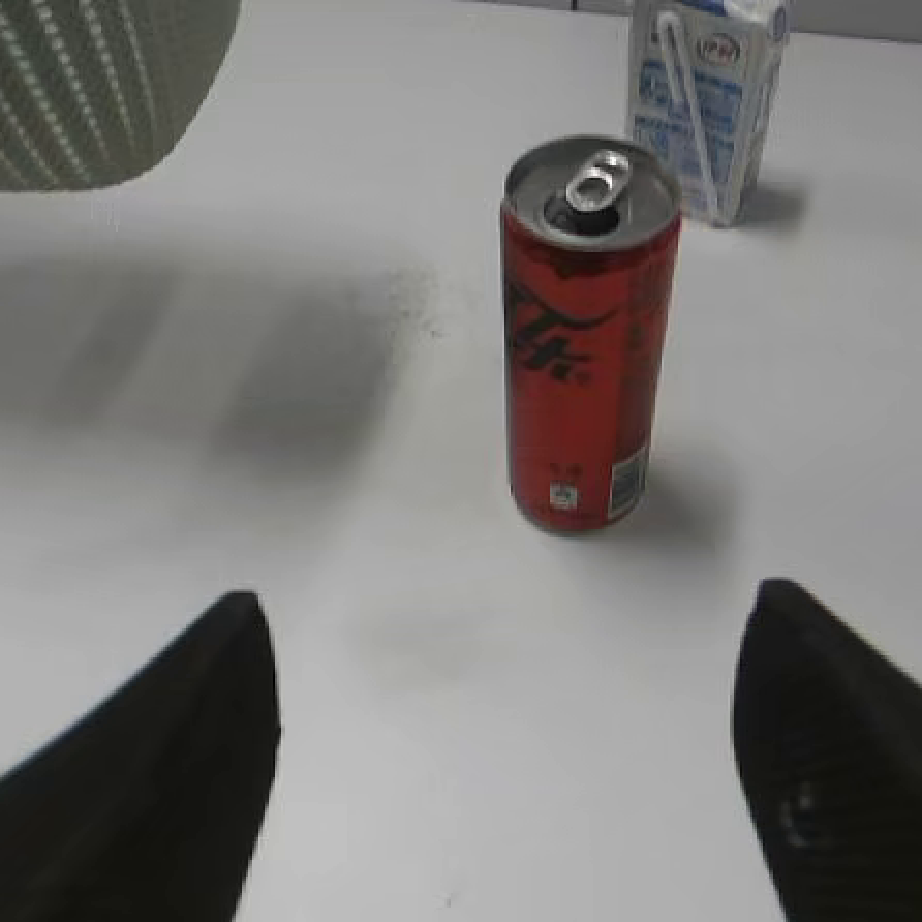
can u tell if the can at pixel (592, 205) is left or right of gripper Right
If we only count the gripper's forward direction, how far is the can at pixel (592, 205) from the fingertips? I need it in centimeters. 20.0 centimeters
